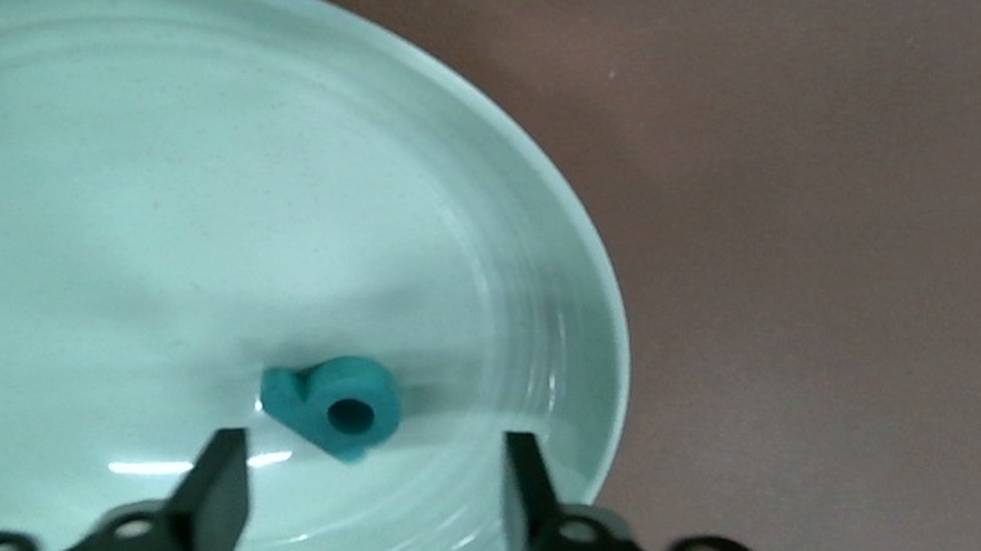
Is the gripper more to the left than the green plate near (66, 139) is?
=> Nope
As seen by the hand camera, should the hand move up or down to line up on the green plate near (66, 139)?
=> Up
